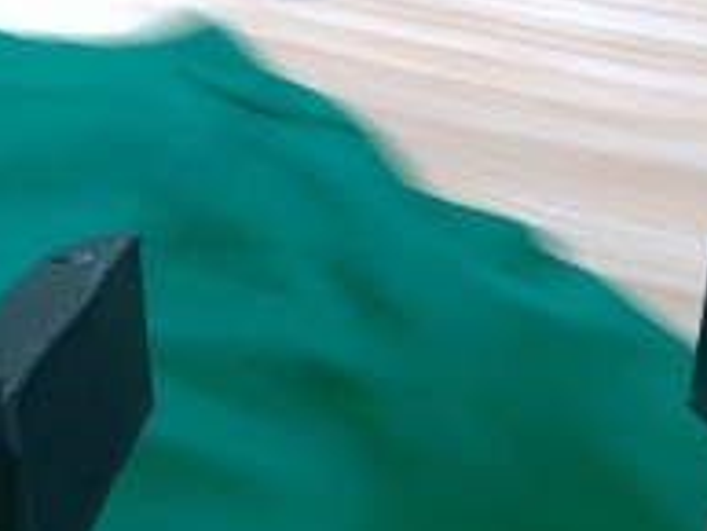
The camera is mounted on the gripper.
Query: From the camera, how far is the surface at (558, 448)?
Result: 0.140 metres.
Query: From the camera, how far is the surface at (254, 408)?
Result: 0.144 metres.
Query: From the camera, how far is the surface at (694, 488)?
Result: 0.136 metres.
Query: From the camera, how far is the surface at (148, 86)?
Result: 0.178 metres.
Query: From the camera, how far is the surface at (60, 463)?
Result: 0.072 metres.
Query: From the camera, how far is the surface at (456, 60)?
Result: 0.192 metres.
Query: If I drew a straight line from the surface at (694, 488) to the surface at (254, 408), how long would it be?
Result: 0.077 metres.
